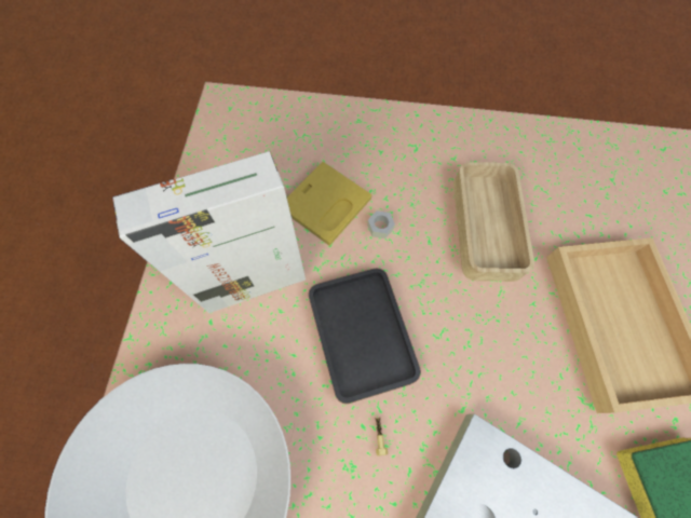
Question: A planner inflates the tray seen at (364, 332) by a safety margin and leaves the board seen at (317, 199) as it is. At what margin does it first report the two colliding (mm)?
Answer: 43 mm.

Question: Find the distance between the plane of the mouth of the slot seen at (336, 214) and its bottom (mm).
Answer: 5 mm.

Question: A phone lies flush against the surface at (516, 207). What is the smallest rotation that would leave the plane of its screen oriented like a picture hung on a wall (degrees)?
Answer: 4°.

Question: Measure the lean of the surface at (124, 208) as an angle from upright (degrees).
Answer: 90°.

